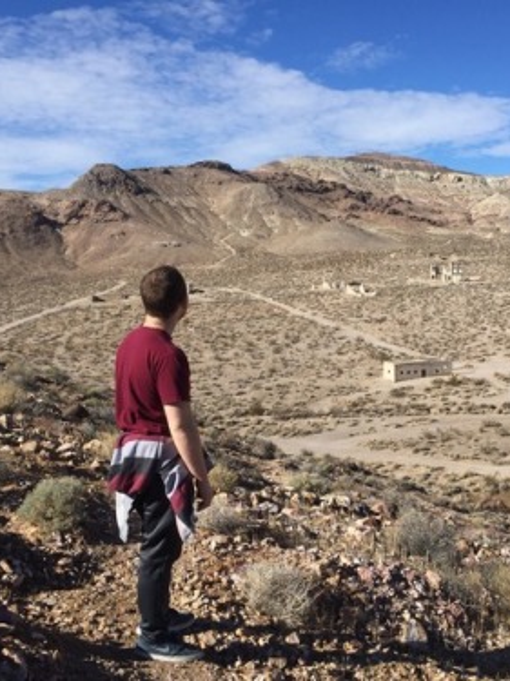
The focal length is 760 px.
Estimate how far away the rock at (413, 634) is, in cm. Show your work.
Edge pixels: (413, 618), (414, 647)
True size ~ 20.4 cm
Apparent size = sqrt((414 - 413)**2 + (647 - 618)**2) = 29 px
Depth = focal length * true size / apparent size = 760 * 20.4 / 29 = 534.6 cm
